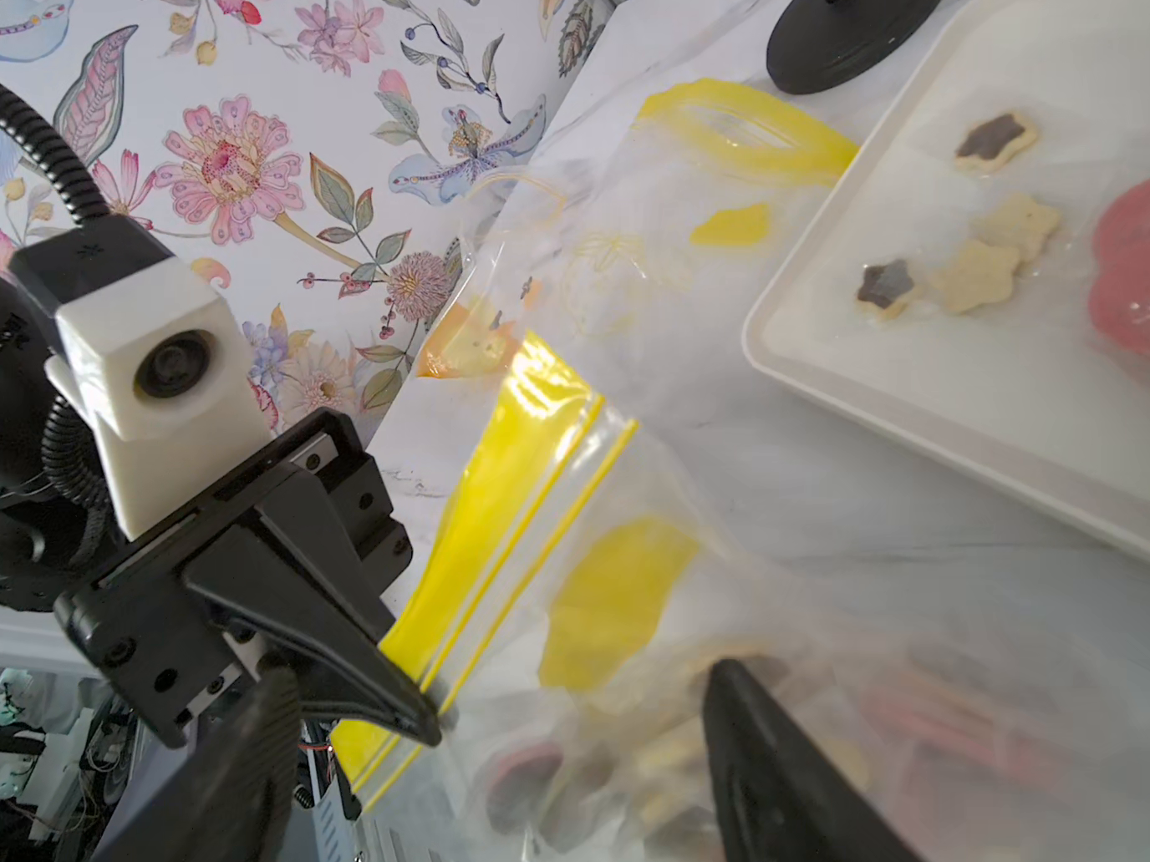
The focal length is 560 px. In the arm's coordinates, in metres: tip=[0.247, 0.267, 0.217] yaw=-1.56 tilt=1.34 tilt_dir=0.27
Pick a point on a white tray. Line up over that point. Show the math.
White tray: at (1132, 38)
Where the gripper would land: (929, 848)
Gap right in the picture: about 0.206 m
Gap up in the picture: about 0.244 m
Picture right, in the arm's axes = (cos(yaw), sin(yaw)) = (cos(-1.56), sin(-1.56)) = (0.011, -1.000)
Picture up, in the arm's axes = (-sin(yaw), cos(yaw)) = (1.000, 0.011)
Move = gap right * picture right + gap up * picture up = 0.206 * (0.011, -1.000) + 0.244 * (1.000, 0.011) = (0.246, -0.203) m
New position = tip + move = (0.247, 0.267) + (0.246, -0.203) = (0.493, 0.064) m
Distance to move = sqrt(0.246^2 + (-0.203)^2) = 0.319 m
Lined up before the move (within 0.02 m)? 0.319 >= 0.02, so no
